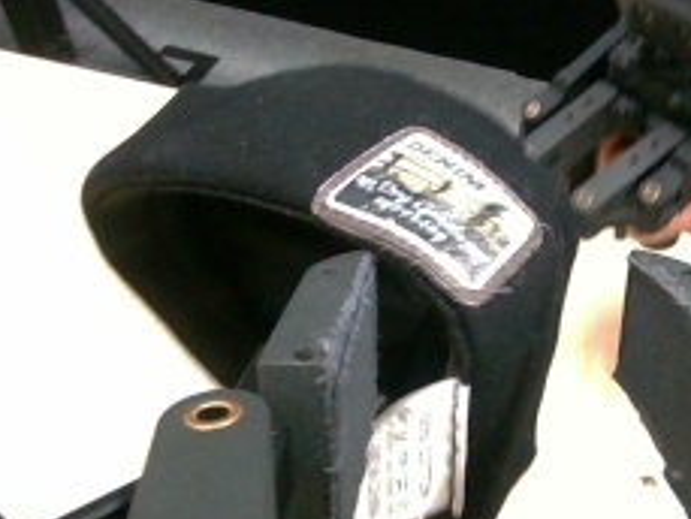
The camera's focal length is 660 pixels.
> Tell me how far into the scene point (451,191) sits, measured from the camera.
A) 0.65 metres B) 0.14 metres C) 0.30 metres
B
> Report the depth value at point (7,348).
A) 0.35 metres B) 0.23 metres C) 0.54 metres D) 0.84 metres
A
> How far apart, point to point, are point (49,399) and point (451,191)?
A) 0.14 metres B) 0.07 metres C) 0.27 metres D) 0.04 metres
C
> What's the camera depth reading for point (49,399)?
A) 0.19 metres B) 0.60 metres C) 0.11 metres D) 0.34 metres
D
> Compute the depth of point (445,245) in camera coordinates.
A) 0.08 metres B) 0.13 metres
B
